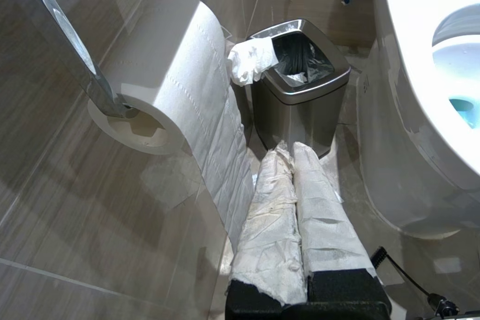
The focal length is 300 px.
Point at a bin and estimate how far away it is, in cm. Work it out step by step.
Location: (298, 105)
Endpoints: (251, 91), (345, 86)
Apparent span = sqrt((345 - 251)^2 + (91 - 86)^2) = 94 px
Physical span: about 21.8 cm
Depth = focal length * physical span / apparent span = 300 * 21.8 / 94 = 69.6 cm
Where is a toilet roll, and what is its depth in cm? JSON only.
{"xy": [163, 66], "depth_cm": 19.0}
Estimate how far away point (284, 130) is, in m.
0.729
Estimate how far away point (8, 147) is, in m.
0.190
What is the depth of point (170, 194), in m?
0.434
